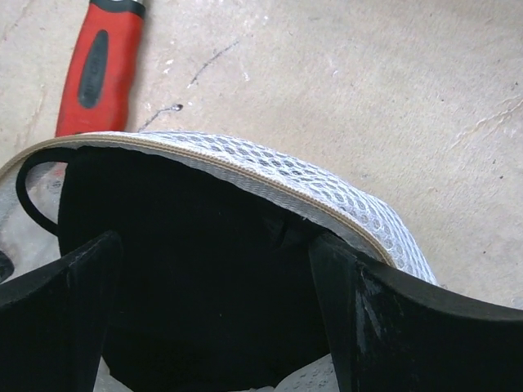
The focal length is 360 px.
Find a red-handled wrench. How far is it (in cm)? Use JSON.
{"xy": [93, 110], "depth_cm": 18.5}
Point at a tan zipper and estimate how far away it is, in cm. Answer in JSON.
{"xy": [127, 140], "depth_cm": 10.8}
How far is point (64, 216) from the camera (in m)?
0.13
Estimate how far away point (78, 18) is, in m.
0.20
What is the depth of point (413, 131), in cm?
17.9
